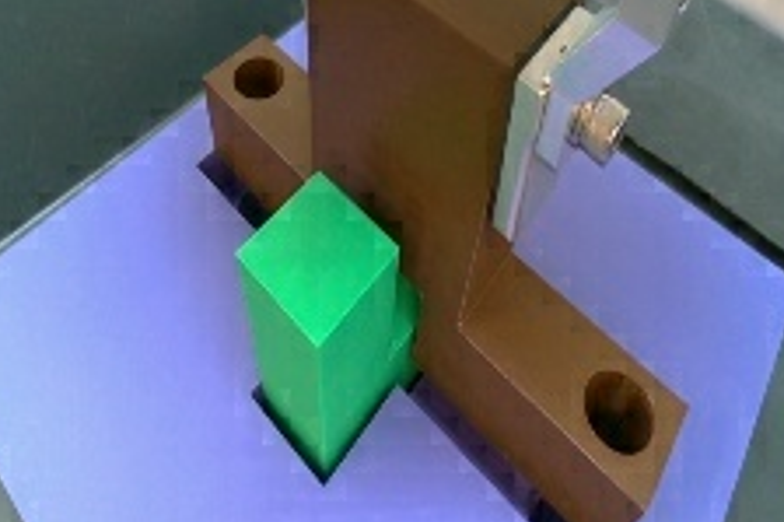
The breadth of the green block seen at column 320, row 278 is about 4 cm.
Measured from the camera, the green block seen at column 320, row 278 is 14 cm away.
